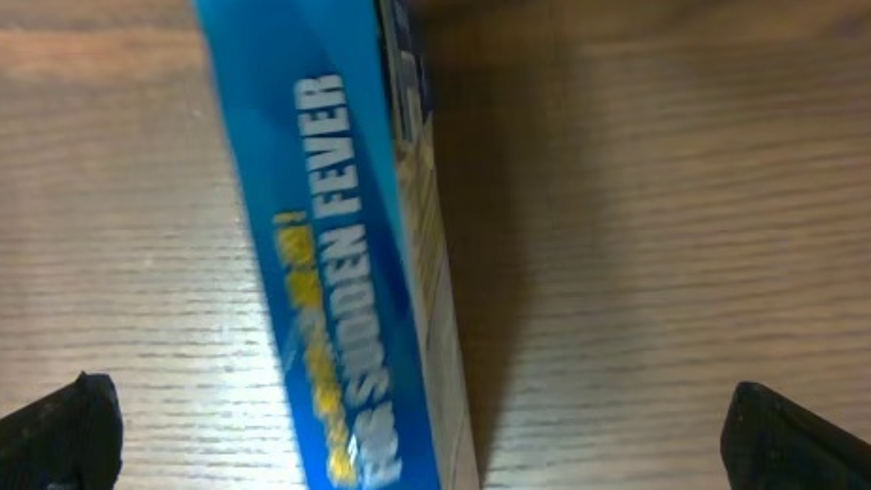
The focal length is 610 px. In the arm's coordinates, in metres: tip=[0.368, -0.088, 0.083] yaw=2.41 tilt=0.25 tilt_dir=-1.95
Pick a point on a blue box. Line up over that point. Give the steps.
Blue box: at (323, 91)
Where the gripper would land: (419, 429)
Offset right in the image ≈ -0.012 m
Offset up in the image ≈ 0.051 m
Image right, in the arm's axes = (cos(yaw), sin(yaw)) = (cos(2.41), sin(2.41)) = (-0.744, 0.668)
Image up, in the arm's axes = (-sin(yaw), cos(yaw)) = (-0.668, -0.744)
Move = offset right * image right + offset up * image up = -0.012 * (-0.744, 0.668) + 0.051 * (-0.668, -0.744) = (-0.025, -0.046) m
Target = tip + move = (0.368, -0.088) + (-0.025, -0.046) = (0.343, -0.134) m
Length of the move = sqrt((-0.025)^2 + (-0.046)^2) = 0.052 m
Lined up before the move (within 0.02 m)? 0.052 >= 0.02, so no
